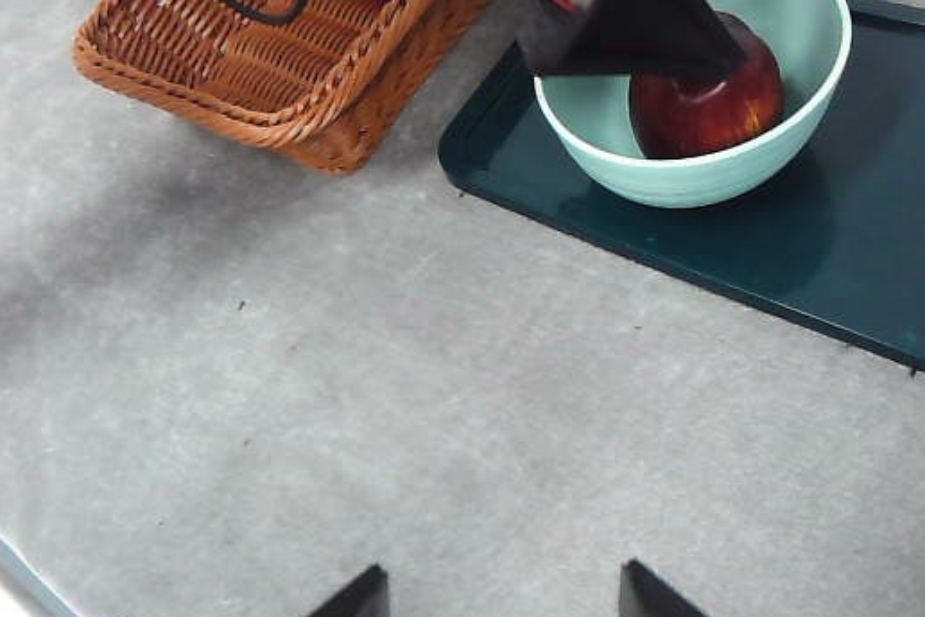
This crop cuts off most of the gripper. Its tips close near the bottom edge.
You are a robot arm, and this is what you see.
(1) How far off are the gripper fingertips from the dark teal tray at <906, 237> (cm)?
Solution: 26.5
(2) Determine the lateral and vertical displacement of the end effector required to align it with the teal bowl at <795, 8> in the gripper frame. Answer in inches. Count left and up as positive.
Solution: [-4.6, 3.9]
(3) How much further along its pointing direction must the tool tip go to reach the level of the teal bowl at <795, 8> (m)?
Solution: 0.256
